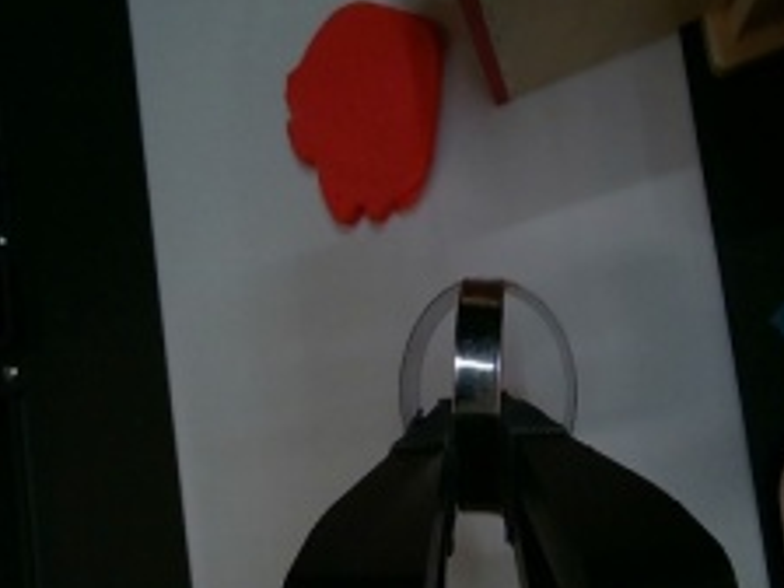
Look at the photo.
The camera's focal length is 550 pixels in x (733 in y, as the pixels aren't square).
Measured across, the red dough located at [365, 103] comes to 69 mm.
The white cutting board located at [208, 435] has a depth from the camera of 252 mm.
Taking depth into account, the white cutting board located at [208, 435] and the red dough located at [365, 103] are 134 mm apart.
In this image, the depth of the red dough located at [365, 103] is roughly 236 mm.
